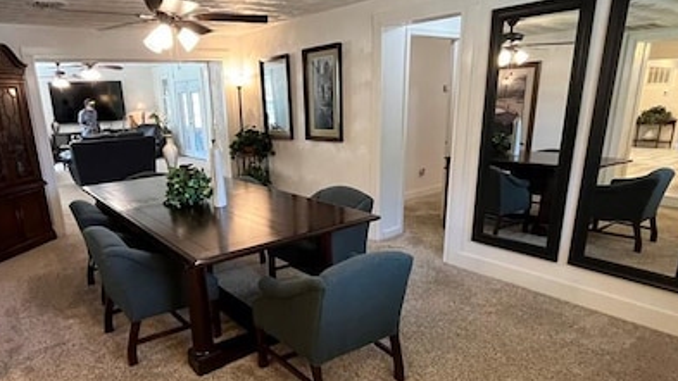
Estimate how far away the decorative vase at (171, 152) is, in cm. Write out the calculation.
Edge pixels: (165, 135), (175, 167)
Physical span ≈ 27.1 cm
Apparent span = √((175 − 165)² + (167 − 135)²) = 34 px
Focal length ≈ 440 px
Distance = focal length × physical span / apparent span = 440 × 27.1 / 34 = 350.7 cm
